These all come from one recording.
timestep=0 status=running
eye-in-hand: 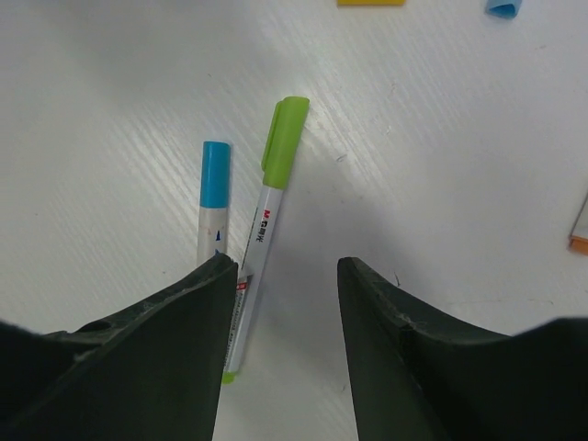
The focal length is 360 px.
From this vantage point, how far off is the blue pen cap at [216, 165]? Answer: 16.5 cm.
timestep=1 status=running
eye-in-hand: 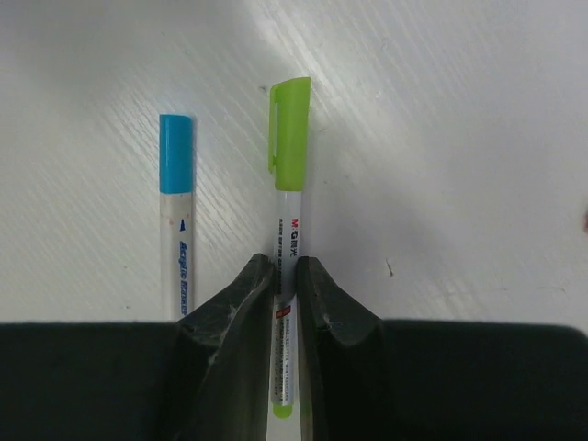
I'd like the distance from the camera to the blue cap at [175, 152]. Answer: 13.9 cm.
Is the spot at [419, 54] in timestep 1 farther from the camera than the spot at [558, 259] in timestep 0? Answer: No.
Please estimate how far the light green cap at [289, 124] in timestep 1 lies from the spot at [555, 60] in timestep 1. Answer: 10.3 cm.
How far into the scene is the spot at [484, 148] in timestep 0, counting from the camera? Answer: 16.5 cm.
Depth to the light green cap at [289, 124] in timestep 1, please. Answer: 13.1 cm.
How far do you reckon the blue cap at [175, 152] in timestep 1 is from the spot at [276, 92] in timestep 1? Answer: 4.5 cm.
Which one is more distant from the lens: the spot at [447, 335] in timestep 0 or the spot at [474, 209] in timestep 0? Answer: The spot at [474, 209] in timestep 0.
